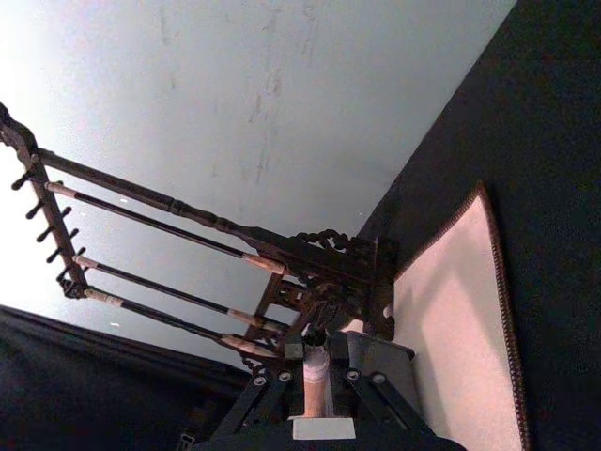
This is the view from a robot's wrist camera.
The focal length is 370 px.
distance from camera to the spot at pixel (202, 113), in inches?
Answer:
17.2in
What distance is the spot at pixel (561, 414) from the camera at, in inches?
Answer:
5.4in
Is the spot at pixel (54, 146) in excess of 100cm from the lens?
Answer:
No
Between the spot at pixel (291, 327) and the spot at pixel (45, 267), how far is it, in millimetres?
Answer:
723mm
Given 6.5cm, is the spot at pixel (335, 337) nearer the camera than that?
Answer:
No
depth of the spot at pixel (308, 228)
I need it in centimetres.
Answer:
56.1cm
